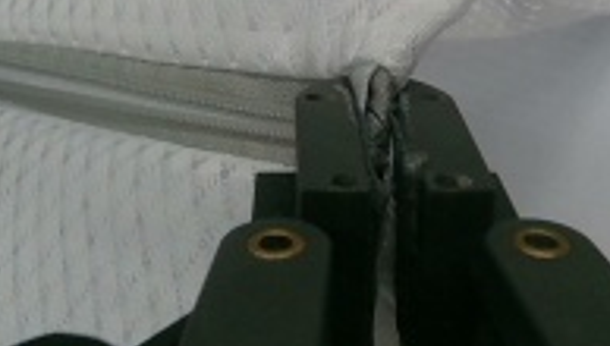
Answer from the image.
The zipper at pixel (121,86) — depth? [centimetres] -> 16.6
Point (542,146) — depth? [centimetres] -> 18.5
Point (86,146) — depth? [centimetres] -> 17.0
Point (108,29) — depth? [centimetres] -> 16.2
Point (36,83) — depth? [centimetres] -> 17.6
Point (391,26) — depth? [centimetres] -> 13.4
